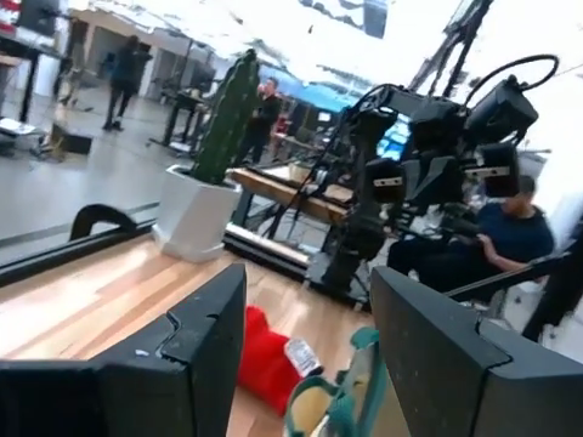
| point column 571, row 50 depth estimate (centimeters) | 357 |
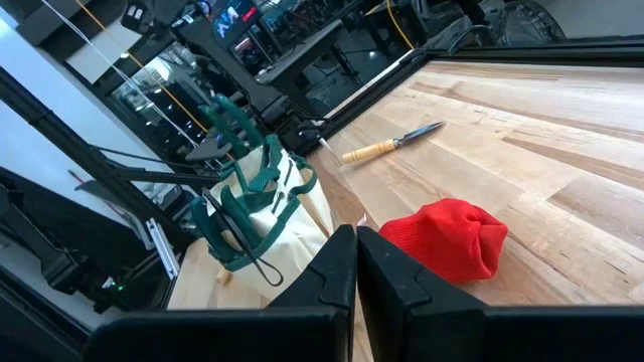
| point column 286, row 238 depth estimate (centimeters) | 32 |
